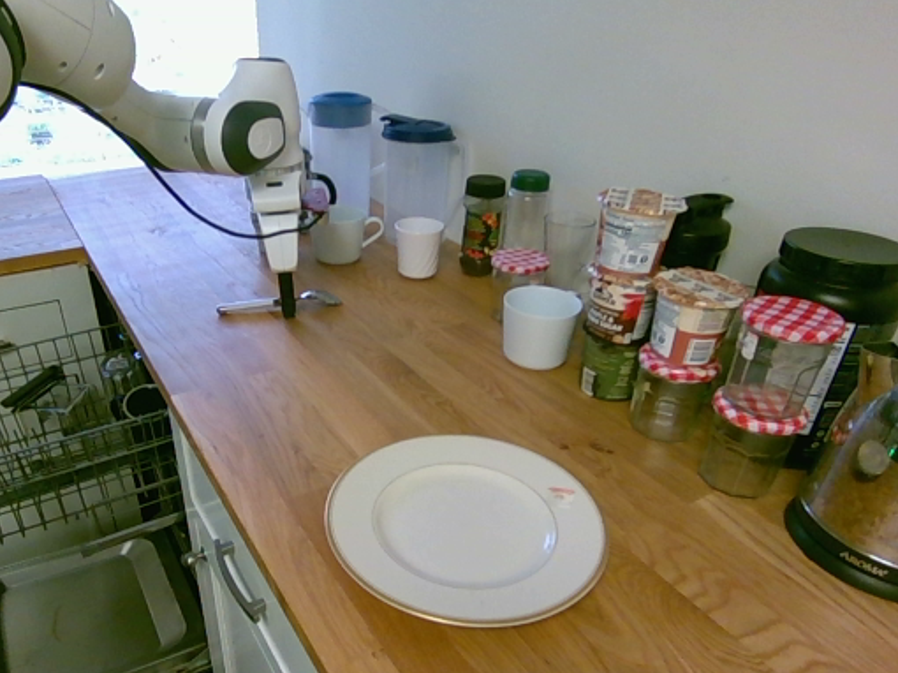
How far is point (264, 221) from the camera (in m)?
0.885
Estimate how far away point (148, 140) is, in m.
0.831
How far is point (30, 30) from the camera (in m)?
0.543
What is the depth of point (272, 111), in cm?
82.0
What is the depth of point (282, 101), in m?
0.854
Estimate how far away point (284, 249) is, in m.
0.897
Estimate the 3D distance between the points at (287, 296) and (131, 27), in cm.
42.5
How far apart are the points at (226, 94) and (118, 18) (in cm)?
20.8
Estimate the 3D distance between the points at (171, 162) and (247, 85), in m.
0.134
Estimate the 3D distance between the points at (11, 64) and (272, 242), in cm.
43.1
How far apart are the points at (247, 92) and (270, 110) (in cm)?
3.3
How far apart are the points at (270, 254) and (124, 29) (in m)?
0.334
